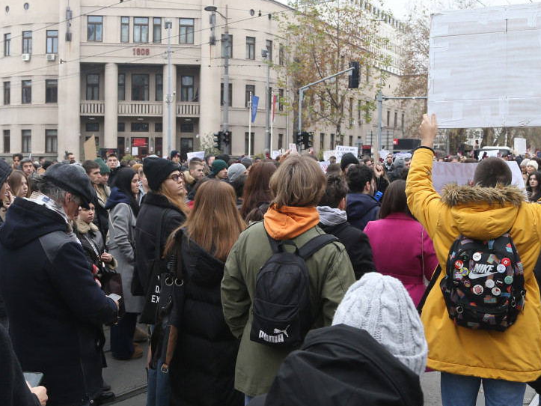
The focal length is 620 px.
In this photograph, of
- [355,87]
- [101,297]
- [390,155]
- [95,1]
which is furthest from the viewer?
[95,1]

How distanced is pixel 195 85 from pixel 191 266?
39.9 meters

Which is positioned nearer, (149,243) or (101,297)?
(101,297)

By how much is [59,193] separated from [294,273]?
1379 mm

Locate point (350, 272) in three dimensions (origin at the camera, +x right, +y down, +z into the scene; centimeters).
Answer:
(41, 36, 326)

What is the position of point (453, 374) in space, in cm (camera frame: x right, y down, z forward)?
(103, 96, 366)

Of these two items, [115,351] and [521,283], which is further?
[115,351]

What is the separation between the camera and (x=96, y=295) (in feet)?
10.4

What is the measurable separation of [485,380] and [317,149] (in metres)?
46.7

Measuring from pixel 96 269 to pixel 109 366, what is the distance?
111 inches

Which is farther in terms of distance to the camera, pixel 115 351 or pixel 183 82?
pixel 183 82

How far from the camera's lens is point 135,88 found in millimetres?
42411

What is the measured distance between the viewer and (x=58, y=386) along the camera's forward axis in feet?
10.5

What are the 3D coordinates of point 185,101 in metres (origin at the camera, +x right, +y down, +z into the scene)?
(-5.98, -7.10, 42.41)

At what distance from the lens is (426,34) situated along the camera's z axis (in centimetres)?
4069

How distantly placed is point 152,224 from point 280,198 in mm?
1588

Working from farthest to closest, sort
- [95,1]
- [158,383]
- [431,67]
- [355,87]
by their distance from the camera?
[95,1], [355,87], [431,67], [158,383]

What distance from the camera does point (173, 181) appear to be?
4842 millimetres

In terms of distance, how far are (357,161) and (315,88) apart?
102 feet

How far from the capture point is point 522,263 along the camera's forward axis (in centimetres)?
343

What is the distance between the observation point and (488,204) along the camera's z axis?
3350 mm

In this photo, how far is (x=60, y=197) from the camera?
337 cm

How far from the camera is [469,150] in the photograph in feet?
130
